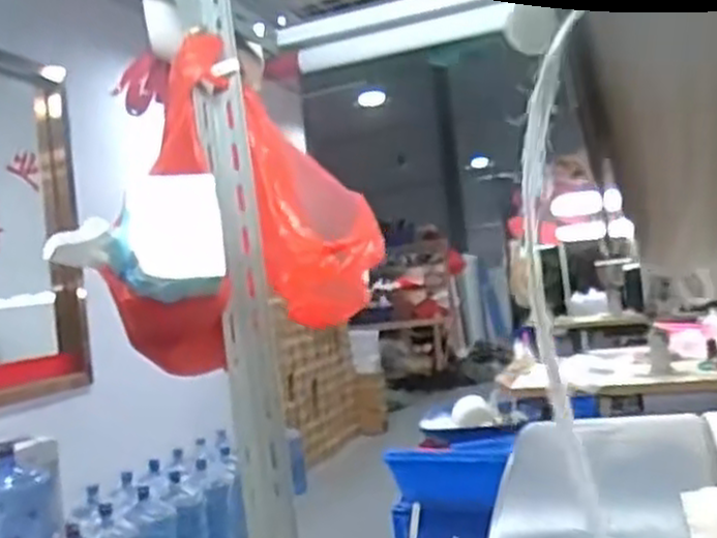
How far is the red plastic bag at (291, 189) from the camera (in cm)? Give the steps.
Endpoints: (168, 84), (366, 303)
Actual size ≈ 25.8 cm
Size in the image = √((366 - 168)² + (303 - 84)²) = 295 px
Focal length ≈ 800 px
Distance = focal length · actual size / size in the image = 800 · 25.8 / 295 = 70.0 cm
